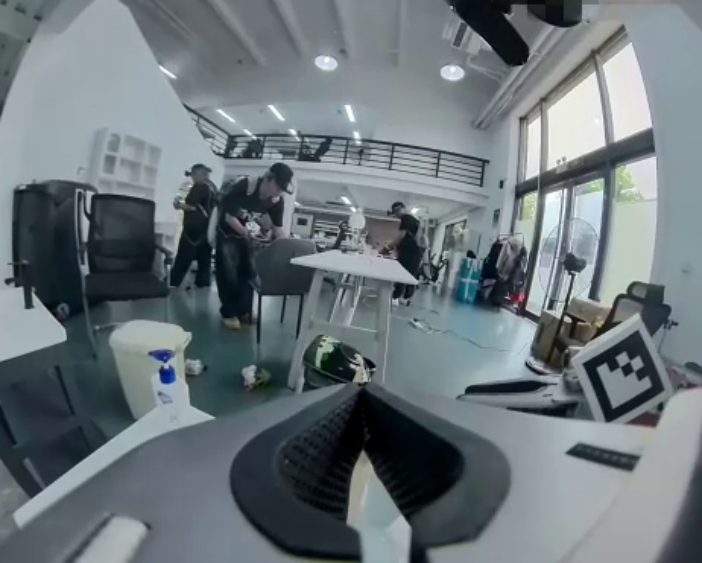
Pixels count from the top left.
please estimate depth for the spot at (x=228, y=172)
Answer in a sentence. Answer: The range from the camera to the spot at (x=228, y=172) is 5.45 m.
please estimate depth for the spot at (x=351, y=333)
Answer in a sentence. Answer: The range from the camera to the spot at (x=351, y=333) is 1.14 m.
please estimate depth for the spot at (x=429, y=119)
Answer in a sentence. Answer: The range from the camera to the spot at (x=429, y=119) is 4.90 m.
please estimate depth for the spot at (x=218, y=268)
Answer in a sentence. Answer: The range from the camera to the spot at (x=218, y=268) is 1.71 m.
